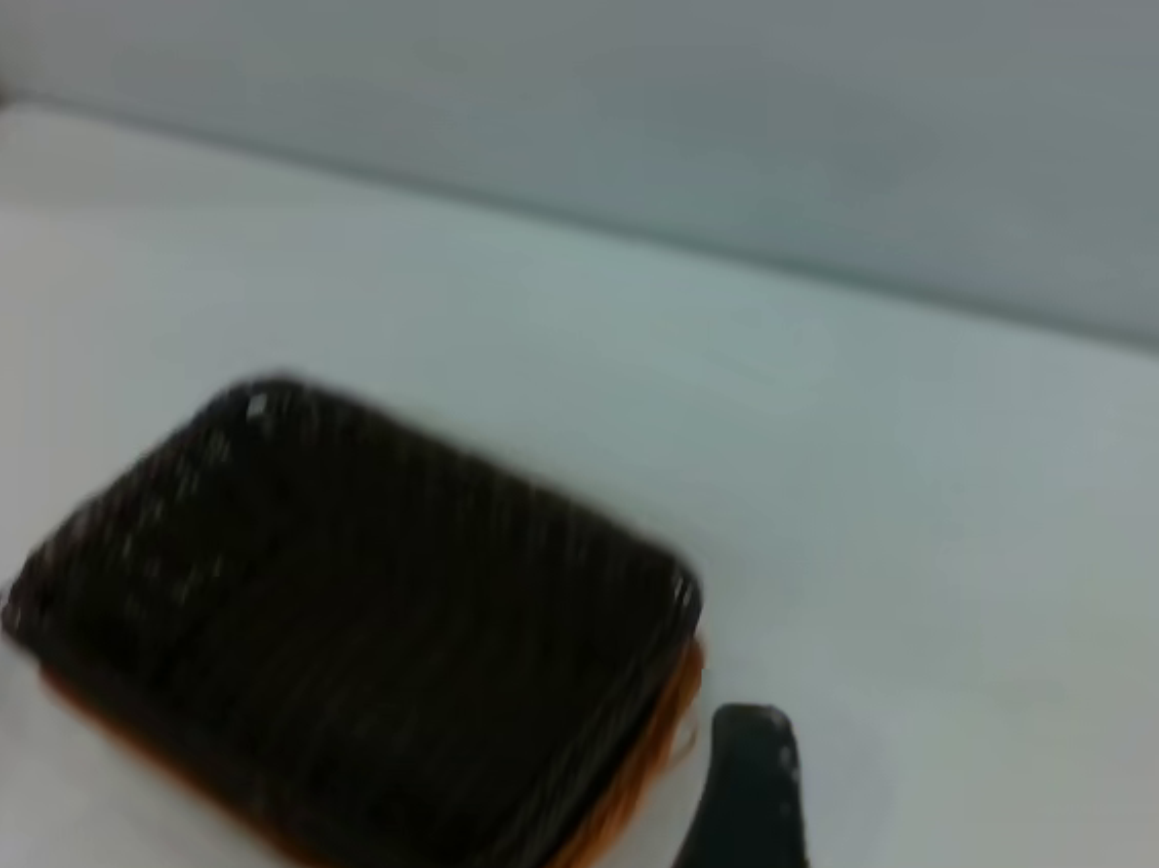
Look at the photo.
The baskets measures 200 mm across.
